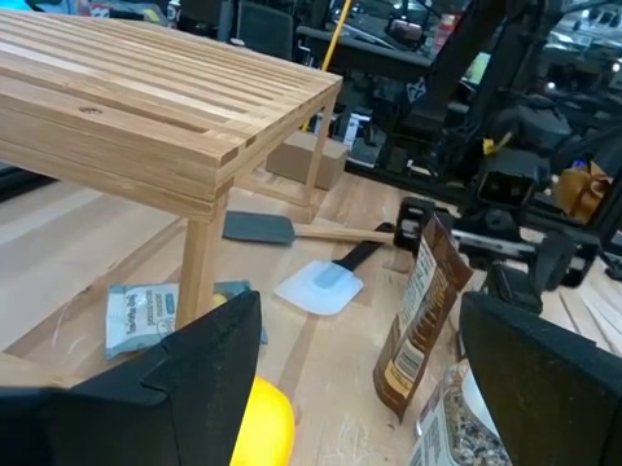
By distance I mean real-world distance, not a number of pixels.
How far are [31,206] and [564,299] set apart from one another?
587 millimetres

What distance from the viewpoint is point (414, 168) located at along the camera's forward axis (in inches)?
29.42

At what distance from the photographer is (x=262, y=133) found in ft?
0.65

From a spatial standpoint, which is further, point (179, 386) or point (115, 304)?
point (115, 304)

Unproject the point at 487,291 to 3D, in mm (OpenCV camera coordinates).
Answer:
(141, 47, 332)

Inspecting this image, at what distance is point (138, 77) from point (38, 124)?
9.0 cm

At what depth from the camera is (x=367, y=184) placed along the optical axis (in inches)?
27.25

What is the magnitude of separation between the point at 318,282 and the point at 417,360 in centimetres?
15.1

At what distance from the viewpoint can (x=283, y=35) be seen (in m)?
2.79

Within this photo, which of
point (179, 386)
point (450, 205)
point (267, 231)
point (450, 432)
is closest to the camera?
point (179, 386)

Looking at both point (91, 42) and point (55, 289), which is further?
point (55, 289)

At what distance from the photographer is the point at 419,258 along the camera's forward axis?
0.902 ft

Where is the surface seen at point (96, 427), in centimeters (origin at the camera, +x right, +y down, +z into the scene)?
(-2.2, 2.0, 4.2)

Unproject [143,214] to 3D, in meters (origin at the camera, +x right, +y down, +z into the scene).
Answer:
(-0.173, -0.019, 0.433)

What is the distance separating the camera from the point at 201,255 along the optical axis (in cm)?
16.5

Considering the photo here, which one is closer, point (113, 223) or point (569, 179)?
point (113, 223)

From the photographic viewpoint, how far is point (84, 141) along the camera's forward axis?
143 mm

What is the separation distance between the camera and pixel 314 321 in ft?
1.14

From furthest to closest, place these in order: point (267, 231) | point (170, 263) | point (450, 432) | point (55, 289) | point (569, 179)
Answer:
1. point (569, 179)
2. point (267, 231)
3. point (170, 263)
4. point (55, 289)
5. point (450, 432)

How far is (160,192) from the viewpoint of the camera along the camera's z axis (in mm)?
148

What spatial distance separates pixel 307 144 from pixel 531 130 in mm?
306

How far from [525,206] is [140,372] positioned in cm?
41.0

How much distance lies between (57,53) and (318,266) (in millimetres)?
275
